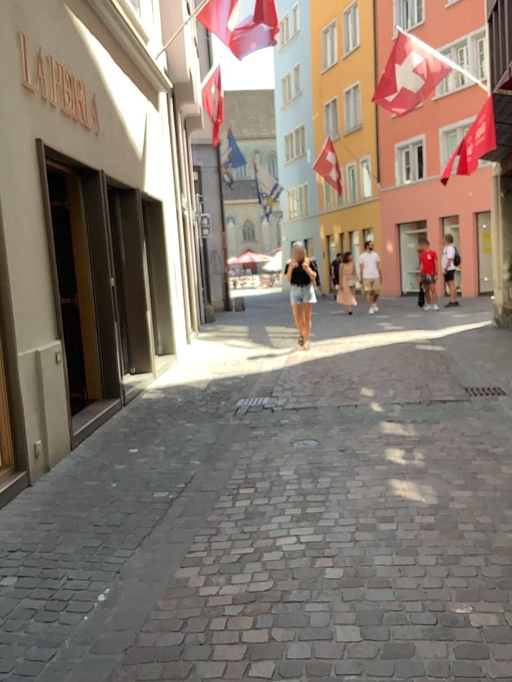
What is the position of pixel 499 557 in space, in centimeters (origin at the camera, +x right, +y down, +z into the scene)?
(108, 96, 333)

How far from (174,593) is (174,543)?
1.97ft

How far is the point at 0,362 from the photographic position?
4.86 meters

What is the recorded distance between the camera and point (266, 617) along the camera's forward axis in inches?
115

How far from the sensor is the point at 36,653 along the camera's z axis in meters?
2.80

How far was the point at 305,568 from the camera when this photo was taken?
11.0 ft

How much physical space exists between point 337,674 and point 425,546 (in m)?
1.17

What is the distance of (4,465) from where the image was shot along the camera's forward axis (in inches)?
195

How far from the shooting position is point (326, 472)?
4.85 m

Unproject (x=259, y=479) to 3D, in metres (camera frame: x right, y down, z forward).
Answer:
(0.02, 0.88, 4.82)

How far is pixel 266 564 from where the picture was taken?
11.3 feet

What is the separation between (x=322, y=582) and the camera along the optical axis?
3.20 m

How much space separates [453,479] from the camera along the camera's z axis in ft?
14.8

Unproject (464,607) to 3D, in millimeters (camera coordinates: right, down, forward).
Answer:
(799, 1022, 2880)
